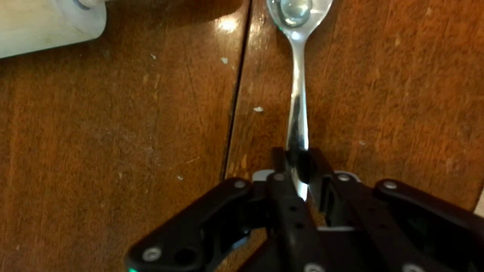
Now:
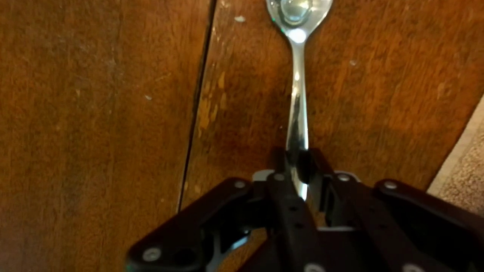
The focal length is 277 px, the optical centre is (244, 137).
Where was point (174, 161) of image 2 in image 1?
hidden
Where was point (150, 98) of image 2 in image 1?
[182, 178]
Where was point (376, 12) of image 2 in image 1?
[380, 98]
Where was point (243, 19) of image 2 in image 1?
[261, 109]
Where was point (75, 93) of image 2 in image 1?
[118, 175]
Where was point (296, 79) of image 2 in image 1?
moved
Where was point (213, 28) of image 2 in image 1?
[235, 118]
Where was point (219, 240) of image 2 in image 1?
on the gripper
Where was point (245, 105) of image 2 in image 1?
hidden
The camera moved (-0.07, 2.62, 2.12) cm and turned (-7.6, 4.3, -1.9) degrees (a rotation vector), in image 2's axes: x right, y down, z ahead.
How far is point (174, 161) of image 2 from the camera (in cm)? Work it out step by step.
Same point in image 1: hidden, so can't triangulate
Depth by eye ≈ 18.4 cm
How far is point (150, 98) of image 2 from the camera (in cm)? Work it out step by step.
Same point in image 1: (182, 178)
Lens distortion: small
Corrected for the turn = (182, 178) rotated by (7.6, -4.3, 1.9) degrees = (160, 139)
Parallax in y = 139 − 98 = 41 px
Pixels from centre = 139 − 137 = 2 px
Depth = (focal length × move down − pixels from centre × move ahead) ÷ parallax = (277 × 2.62 − 2 × 2.12) ÷ 41 = (725.74 − 4.24) ÷ 41 = 721.5 ÷ 41 = 17.6 cm
